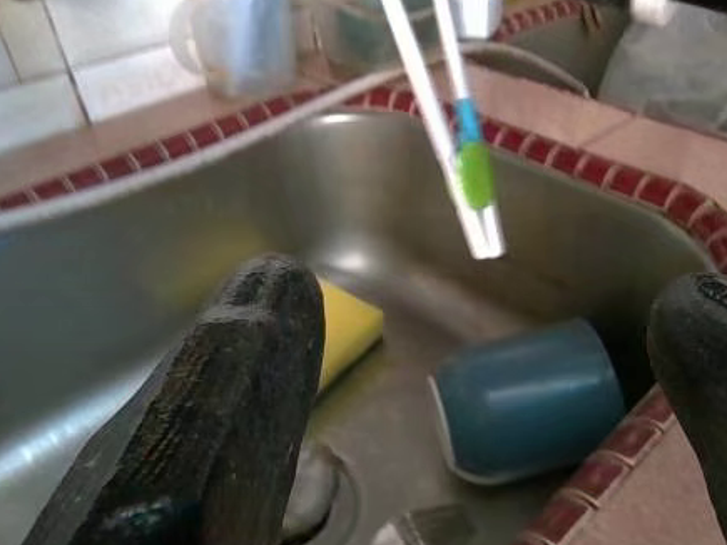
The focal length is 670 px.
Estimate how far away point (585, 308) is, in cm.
41.9
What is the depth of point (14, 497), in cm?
38.2
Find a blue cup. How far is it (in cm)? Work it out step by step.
Location: (527, 403)
Opposite edges: (439, 429), (618, 380)
Span in pixels = √((618 − 439)² + (429 − 380)²) = 186 px
Physical span ≈ 10.0 cm
Depth = focal length × physical span ÷ span in pixels = 670 × 10.0 ÷ 186 = 36.0 cm
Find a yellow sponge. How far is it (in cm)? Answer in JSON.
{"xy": [353, 321], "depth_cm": 47.3}
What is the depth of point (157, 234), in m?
0.417
